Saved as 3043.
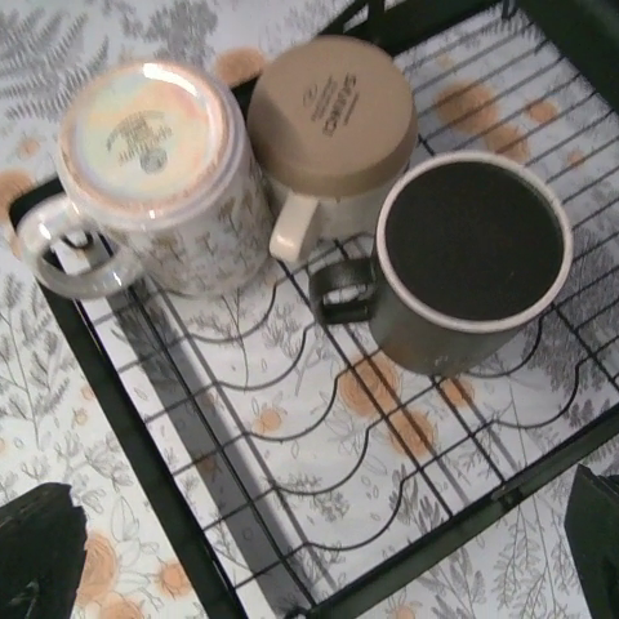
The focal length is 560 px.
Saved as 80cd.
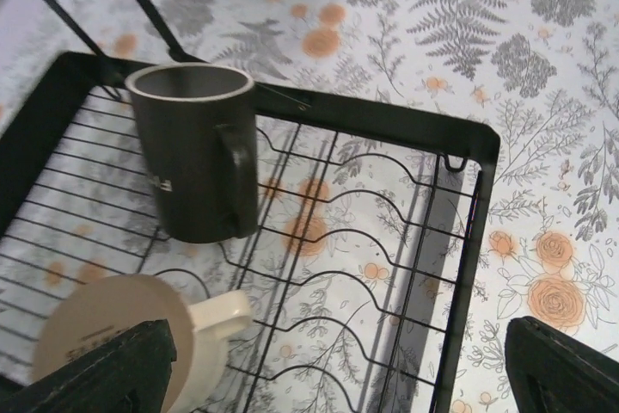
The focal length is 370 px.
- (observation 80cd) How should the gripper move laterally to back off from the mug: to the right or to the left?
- right
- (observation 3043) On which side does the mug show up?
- right
